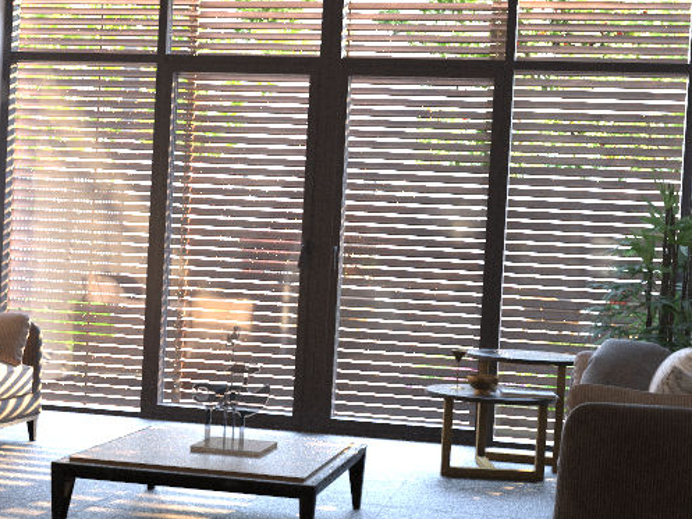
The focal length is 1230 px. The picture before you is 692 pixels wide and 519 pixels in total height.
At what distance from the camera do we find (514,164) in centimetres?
779

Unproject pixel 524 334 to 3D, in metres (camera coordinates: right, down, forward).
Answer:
(1.12, 0.47, 7.76)

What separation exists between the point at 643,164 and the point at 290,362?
256 cm

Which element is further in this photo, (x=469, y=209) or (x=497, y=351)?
(x=469, y=209)

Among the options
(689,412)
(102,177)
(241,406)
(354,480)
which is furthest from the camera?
(102,177)

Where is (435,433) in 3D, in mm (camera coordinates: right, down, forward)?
(563, 1102, 7789)

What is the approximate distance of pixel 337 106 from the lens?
26.0 ft

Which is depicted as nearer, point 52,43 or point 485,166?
point 485,166

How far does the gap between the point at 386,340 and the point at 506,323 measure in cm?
77

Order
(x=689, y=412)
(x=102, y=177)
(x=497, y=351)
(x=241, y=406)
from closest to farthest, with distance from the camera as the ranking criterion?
(x=689, y=412) → (x=241, y=406) → (x=497, y=351) → (x=102, y=177)

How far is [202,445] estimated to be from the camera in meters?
5.08

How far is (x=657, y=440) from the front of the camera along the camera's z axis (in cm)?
416

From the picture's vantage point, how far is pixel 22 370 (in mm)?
6772

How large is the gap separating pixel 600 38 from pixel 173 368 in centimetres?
348

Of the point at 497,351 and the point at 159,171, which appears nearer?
the point at 497,351

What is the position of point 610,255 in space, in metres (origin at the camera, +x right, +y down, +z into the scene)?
(1.64, -0.02, 7.67)

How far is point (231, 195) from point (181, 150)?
46cm

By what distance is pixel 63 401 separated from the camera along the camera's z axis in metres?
8.35

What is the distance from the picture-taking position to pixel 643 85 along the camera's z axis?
7642mm

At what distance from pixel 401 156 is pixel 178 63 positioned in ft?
5.25

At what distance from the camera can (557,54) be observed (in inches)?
305

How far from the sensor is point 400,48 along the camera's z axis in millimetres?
7933

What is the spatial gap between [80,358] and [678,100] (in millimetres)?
4241
